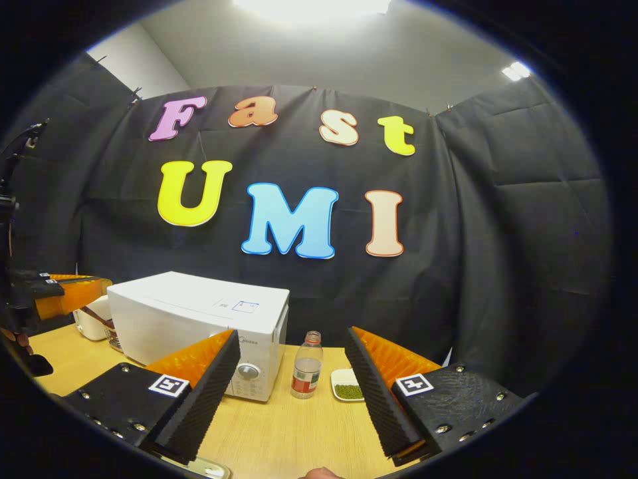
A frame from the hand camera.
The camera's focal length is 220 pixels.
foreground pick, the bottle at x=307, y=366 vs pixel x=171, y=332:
pixel x=171, y=332
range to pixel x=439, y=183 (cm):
86.0
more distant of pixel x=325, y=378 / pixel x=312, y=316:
pixel x=312, y=316
